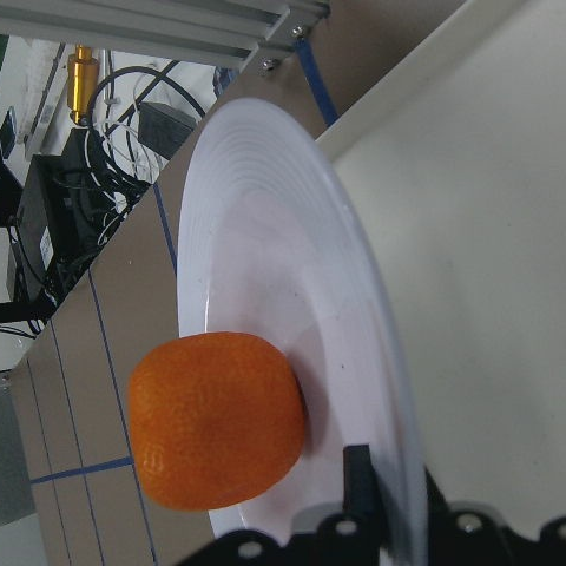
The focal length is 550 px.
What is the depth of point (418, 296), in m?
0.267
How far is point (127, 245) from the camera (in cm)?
55.7
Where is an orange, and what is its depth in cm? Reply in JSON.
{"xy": [217, 418], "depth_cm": 21.4}
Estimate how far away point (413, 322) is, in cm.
27.1
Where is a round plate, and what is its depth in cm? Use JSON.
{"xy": [277, 265], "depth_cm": 21.8}
